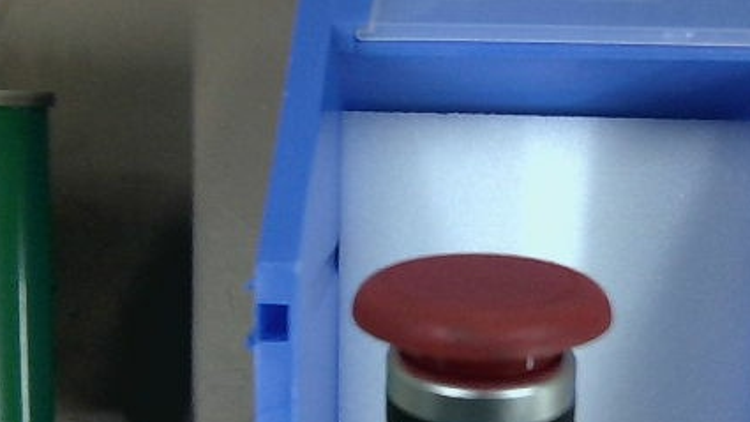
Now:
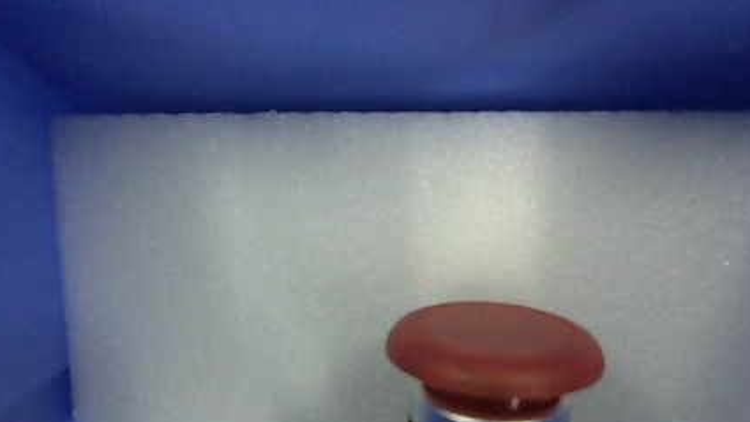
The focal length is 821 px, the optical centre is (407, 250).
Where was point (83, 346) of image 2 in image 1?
[349, 233]
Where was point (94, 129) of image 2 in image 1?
[363, 120]
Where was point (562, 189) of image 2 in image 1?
[600, 158]
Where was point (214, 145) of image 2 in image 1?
[424, 130]
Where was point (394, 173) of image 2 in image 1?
[515, 147]
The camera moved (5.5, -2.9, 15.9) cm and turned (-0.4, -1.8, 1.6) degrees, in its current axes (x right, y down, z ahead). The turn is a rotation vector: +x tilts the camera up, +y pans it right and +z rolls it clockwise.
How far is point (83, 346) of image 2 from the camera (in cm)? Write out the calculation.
In image 1: (349, 233)
Lens distortion: small
Without the rotation = (349, 233) rotated by (0.4, 1.8, -1.6) degrees = (374, 229)
Disparity in x = 374 - 83 = 291 px
Pixels from centre = 374 - 407 = -33 px
Depth = (focal length * move right - pixels from centre * move ahead) / disparity = (821 * 5.5 - (-33) * 15.9) / 291 = (4515.5 - (-524.7)) / 291 = 5040.2 / 291 = 17.3 cm
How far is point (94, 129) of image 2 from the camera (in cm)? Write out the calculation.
In image 1: (363, 120)
Lens distortion: small
Without the rotation = (363, 120) rotated by (0.4, 1.8, -1.6) degrees = (385, 115)
Disparity in x = 385 - 94 = 291 px
Pixels from centre = 385 - 407 = -22 px
Depth = (focal length * move right - pixels from centre * move ahead) / disparity = (821 * 5.5 - (-22) * 15.9) / 291 = (4515.5 - (-349.8)) / 291 = 4865.3 / 291 = 16.7 cm
